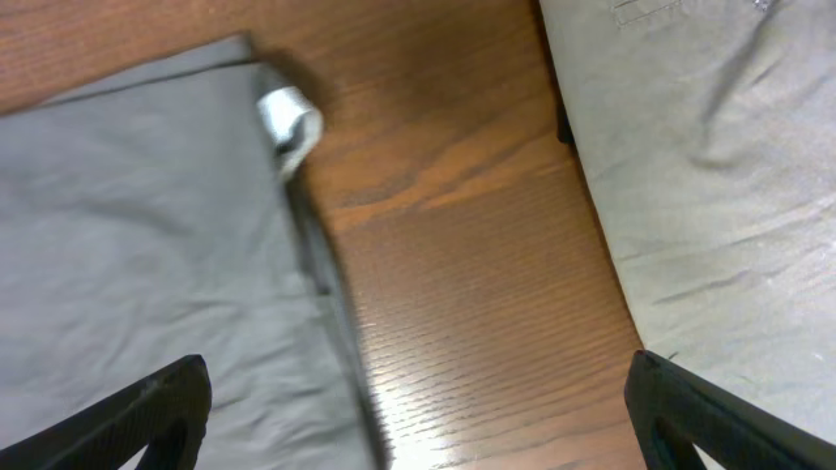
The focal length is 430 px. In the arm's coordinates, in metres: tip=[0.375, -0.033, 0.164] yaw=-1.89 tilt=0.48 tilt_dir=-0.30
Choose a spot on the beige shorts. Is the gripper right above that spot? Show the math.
Beige shorts: pixel (707, 196)
Spot straight below the gripper: (418, 302)
Error right in the picture ≈ 0.158 m
Error up in the picture ≈ 0.063 m
Picture right, in the arm's axes = (cos(yaw), sin(yaw)) = (cos(-1.89), sin(-1.89)) = (-0.314, -0.949)
Picture up, in the arm's axes = (-sin(yaw), cos(yaw)) = (0.949, -0.314)
Move = error right × picture right + error up × picture up = 0.158 × (-0.314, -0.949) + 0.063 × (0.949, -0.314) = (0.010, -0.170) m
New position = tip + move = (0.375, -0.033) + (0.010, -0.170) = (0.385, -0.203) m
Distance to move = √(0.010² + (-0.170)²) = 0.170 m
Lined up (within 0.02 m)? 0.170 ≥ 0.02, so no
